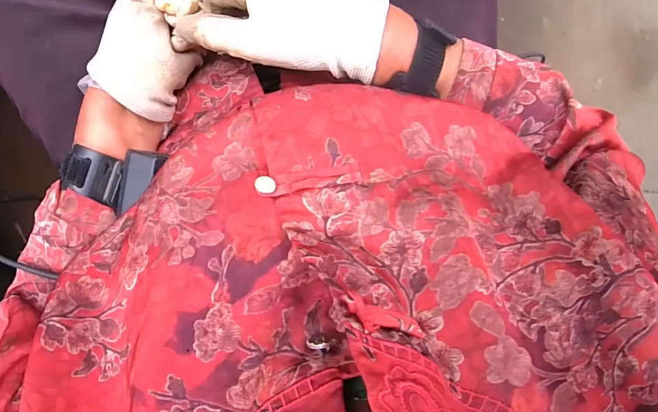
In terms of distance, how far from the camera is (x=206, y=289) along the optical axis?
18.6cm

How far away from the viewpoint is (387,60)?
246 millimetres

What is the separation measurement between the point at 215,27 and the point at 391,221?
166mm

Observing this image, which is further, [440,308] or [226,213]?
[226,213]

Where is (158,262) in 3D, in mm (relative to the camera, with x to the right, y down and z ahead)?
(-81, 29, 191)

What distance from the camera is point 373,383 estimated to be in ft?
0.407

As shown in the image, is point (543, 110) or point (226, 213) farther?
point (543, 110)

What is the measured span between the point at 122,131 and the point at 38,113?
0.310 ft

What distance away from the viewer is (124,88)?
25.5 centimetres

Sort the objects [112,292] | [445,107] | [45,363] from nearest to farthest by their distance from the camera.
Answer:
[45,363] → [112,292] → [445,107]

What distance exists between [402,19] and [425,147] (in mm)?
88

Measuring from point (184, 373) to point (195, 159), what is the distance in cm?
11.5

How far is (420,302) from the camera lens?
0.181 m

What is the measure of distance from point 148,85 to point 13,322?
0.192 m

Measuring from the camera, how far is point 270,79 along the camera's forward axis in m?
0.303

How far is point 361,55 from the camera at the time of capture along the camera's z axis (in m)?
0.248

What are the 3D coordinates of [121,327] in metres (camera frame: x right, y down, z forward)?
(-0.102, 0.066, 0.191)

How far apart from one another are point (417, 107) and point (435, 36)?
5.2cm

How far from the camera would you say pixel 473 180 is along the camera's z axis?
22.4 centimetres

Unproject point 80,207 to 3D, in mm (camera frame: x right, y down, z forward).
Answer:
(-171, 5, 257)

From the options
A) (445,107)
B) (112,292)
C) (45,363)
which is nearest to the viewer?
(45,363)

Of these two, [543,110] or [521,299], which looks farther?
[543,110]

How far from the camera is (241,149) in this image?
0.740 feet
